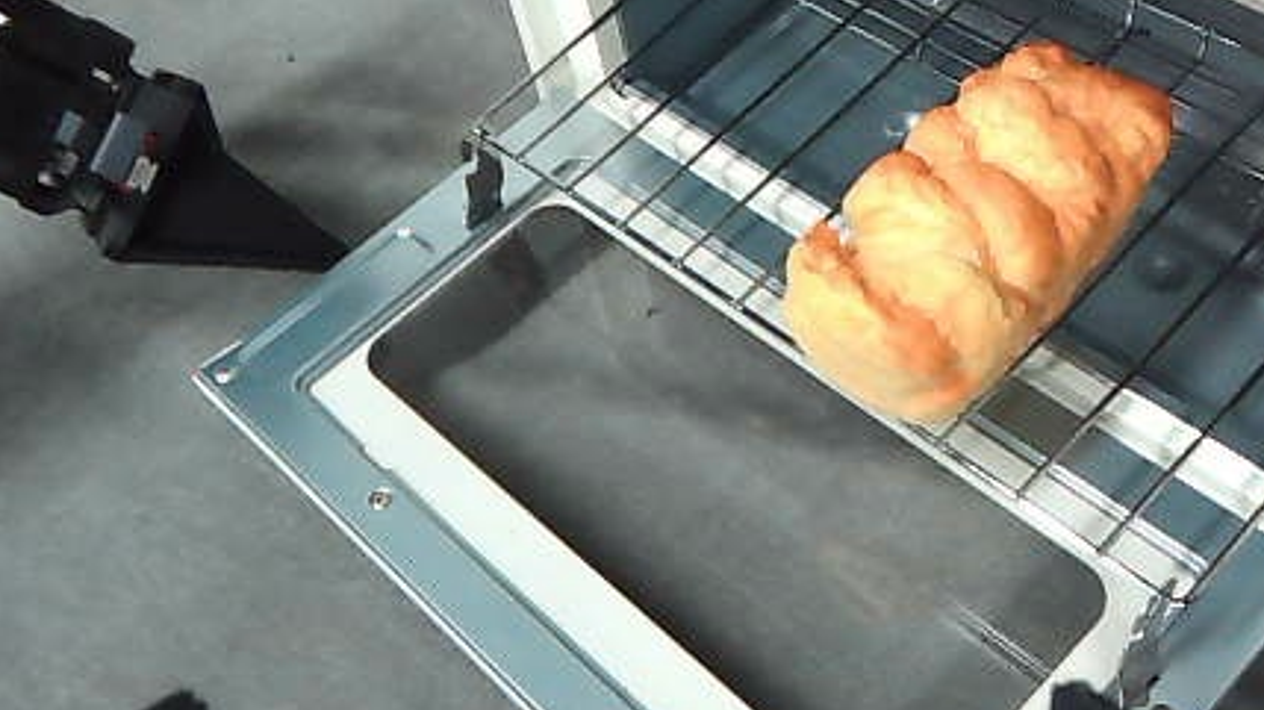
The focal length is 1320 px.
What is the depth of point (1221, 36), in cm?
43.0
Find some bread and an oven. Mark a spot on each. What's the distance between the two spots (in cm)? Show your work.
Bread: pixel (973, 231), depth ≈ 31.5 cm
Oven: pixel (791, 614), depth ≈ 39.7 cm
Gap across the image ≈ 10.9 cm
Depth gap = 39.7 − 31.5 = 8.2 cm
Distance = √(gap across the image² + depth gap²) = √(10.9² + 8.2²) = 13.6 cm
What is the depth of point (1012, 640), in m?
0.383
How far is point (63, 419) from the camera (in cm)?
48.2
